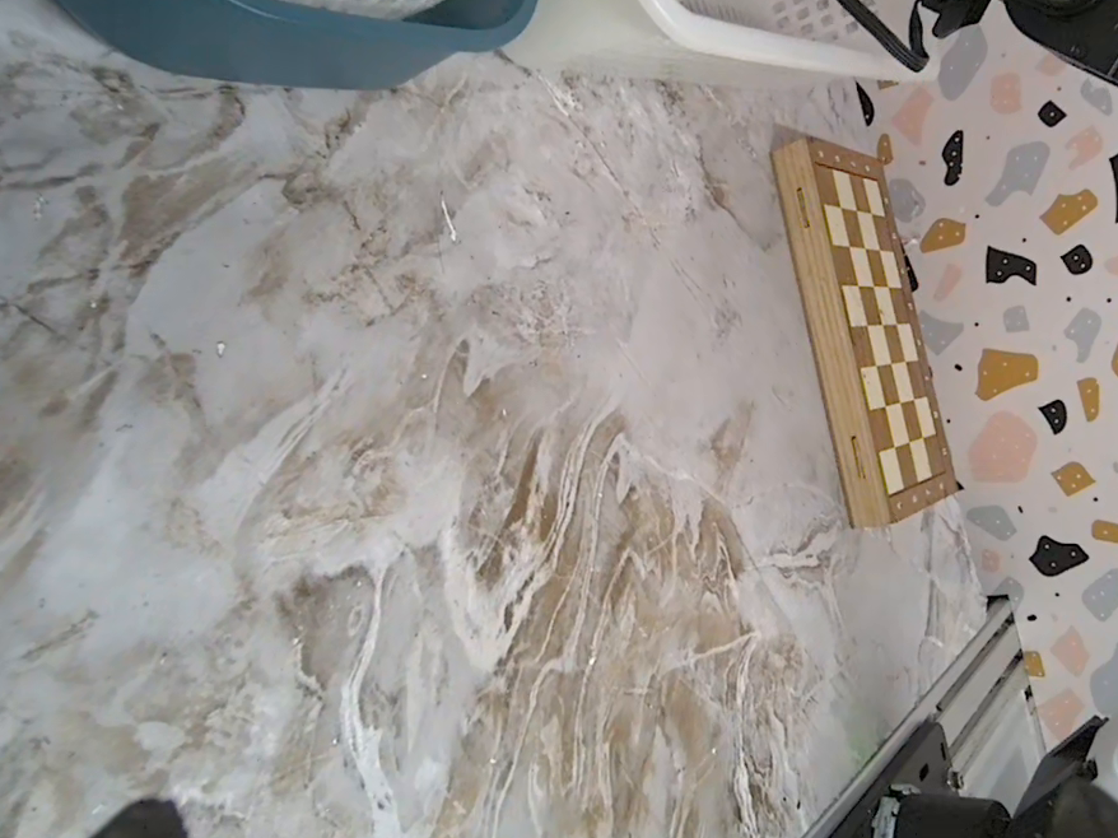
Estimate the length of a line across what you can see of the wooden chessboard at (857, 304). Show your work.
True size ~ 23.5 cm
Edges: (820, 141), (906, 514)
Size in pixels = sqrt((906 - 820)**2 + (514 - 141)**2) = 383 px
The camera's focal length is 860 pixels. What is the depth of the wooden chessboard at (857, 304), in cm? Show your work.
Distance from the camera = focal length * true size / size in pixels = 860 * 23.5 / 383 = 52.8 cm
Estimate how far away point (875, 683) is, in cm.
53.2
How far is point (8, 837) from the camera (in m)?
0.20
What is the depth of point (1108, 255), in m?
0.68
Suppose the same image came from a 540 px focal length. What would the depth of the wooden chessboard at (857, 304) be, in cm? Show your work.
Distance from the camera = focal length * true size / size in pixels = 540 * 23.5 / 383 = 33.1 cm
